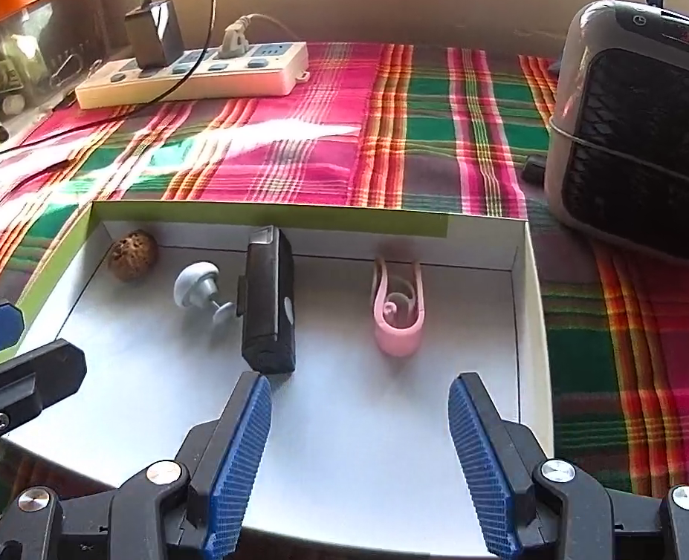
What depth would a depth sensor at the camera report for point (445, 121)?
=> About 33cm.
Estimate depth: point (385, 288).
=> About 20cm.
Is the camera more than 30cm away from point (426, 406)? True or false?
=> False.
Straight-line distance, point (227, 266) to point (426, 406)?
=> About 13cm.
What's the range from the camera to point (627, 171)?
=> About 19cm.
Need the farther of point (227, 266) and point (436, 161) from the camera.
=> Point (436, 161).
Depth reading at point (106, 264)?
=> About 25cm.
I'd like to know the distance between point (436, 161) and point (385, 288).
=> About 13cm.
